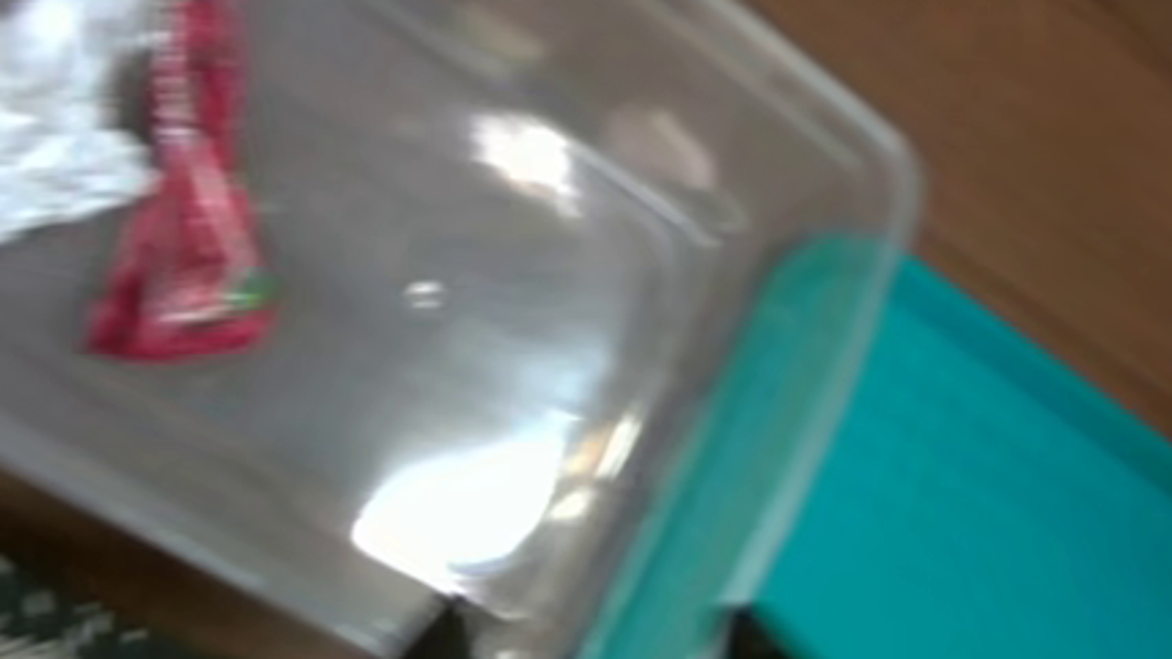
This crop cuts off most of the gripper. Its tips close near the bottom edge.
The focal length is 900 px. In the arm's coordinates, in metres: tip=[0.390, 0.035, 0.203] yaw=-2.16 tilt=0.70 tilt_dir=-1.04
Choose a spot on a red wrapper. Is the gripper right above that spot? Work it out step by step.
Red wrapper: at (179, 308)
Spot straight below the gripper: (376, 526)
Offset right in the image ≈ -0.061 m
Offset up in the image ≈ 0.063 m
Image right, in the arm's axes = (cos(yaw), sin(yaw)) = (cos(-2.16), sin(-2.16)) = (-0.556, -0.831)
Image up, in the arm's axes = (-sin(yaw), cos(yaw)) = (0.831, -0.556)
Move = offset right × image right + offset up × image up = -0.061 × (-0.556, -0.831) + 0.063 × (0.831, -0.556) = (0.086, 0.016) m
Target = tip + move = (0.390, 0.035) + (0.086, 0.016) = (0.476, 0.051) m
Distance to move = √(0.086² + 0.016²) = 0.087 m
Lined up (within 0.02 m)? 0.087 ≥ 0.02, so no
